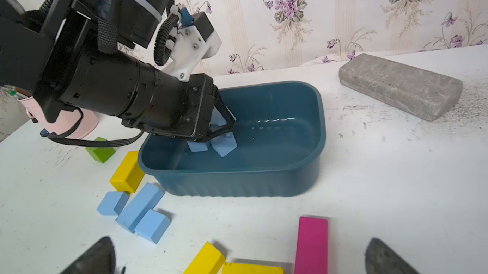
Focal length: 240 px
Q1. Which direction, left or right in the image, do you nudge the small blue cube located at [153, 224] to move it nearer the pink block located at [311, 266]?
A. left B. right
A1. B

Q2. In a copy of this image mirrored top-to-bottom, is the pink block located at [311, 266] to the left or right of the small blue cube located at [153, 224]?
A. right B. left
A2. A

